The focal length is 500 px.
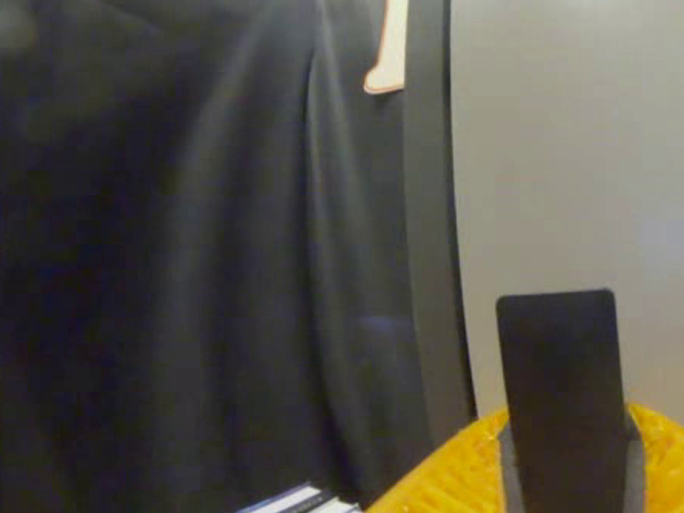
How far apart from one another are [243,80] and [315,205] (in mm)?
288

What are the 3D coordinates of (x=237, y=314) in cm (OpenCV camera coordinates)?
(-17.7, 10.6, 81.2)

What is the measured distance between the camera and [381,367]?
2.643 feet

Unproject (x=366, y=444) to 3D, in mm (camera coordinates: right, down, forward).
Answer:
(11, 361, 816)

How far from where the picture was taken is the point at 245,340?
81.2 cm

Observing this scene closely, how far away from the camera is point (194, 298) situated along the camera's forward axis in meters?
0.768

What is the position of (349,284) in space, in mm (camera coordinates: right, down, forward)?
(11, 53, 853)

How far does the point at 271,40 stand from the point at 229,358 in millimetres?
654

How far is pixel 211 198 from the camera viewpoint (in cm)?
80.5

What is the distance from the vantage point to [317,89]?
97.1 cm

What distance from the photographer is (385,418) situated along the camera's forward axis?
0.797m

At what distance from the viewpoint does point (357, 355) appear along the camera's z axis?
83.2cm

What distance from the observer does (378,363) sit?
80.9 cm

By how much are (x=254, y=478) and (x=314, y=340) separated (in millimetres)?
300

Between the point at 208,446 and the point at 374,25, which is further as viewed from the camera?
the point at 374,25

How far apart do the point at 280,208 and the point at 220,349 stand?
0.294m

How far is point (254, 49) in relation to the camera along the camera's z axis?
875 mm

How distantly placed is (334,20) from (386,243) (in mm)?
598

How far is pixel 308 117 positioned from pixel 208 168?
26.3 cm
